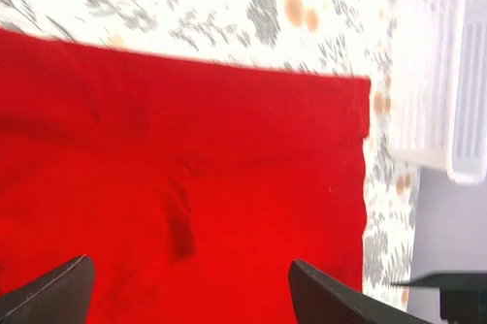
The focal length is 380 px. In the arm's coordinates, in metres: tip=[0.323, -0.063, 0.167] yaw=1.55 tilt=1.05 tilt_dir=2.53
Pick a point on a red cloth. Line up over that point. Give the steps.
Red cloth: at (40, 152)
Where the gripper would land: (39, 233)
Offset right in the image ≈ 0.001 m
Offset up in the image ≈ 0.053 m
Image right, in the arm's axes = (cos(yaw), sin(yaw)) = (cos(1.55), sin(1.55)) = (0.021, 1.000)
Image up, in the arm's axes = (-sin(yaw), cos(yaw)) = (-1.000, 0.021)
Move = offset right × image right + offset up × image up = 0.001 × (0.021, 1.000) + 0.053 × (-1.000, 0.021) = (-0.053, 0.002) m
Goal = tip + move = (0.323, -0.063) + (-0.053, 0.002) = (0.270, -0.061) m
Distance to move = √((-0.053)² + 0.002²) = 0.053 m
Already lined up (within 0.02 m)? 0.053 ≥ 0.02, so no
